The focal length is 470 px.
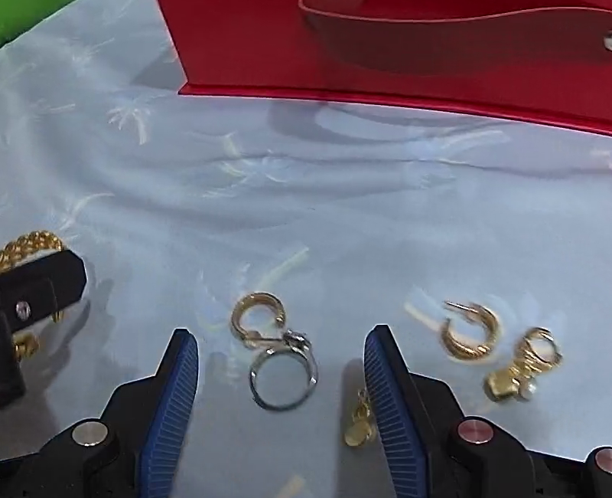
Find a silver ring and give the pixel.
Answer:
(282,384)

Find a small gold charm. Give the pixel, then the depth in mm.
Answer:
[359,427], 126 mm

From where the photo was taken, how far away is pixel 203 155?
0.218 m

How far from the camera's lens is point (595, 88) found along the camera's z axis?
17.4 centimetres

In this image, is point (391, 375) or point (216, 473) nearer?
point (391, 375)

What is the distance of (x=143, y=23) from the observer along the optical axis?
0.354m

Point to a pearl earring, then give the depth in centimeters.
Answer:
(519, 368), 12.7 centimeters

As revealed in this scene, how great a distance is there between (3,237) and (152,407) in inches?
6.86

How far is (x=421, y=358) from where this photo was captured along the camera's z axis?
0.137 metres

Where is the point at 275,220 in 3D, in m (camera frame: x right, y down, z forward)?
(-0.012, -0.011, 0.182)

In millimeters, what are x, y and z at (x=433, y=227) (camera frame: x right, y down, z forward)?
(46, -7, 167)

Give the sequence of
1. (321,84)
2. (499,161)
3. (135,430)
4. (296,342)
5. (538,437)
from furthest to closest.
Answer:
(321,84) → (499,161) → (296,342) → (538,437) → (135,430)

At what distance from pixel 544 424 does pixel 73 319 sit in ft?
0.545

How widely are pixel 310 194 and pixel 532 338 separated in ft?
0.331

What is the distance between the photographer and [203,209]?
19.3 centimetres

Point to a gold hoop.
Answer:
(255,316)

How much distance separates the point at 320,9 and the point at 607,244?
142 millimetres

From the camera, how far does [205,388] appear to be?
5.59 inches

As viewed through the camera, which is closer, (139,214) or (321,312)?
(321,312)

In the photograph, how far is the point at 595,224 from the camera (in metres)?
0.154

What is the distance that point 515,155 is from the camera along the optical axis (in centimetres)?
18.5
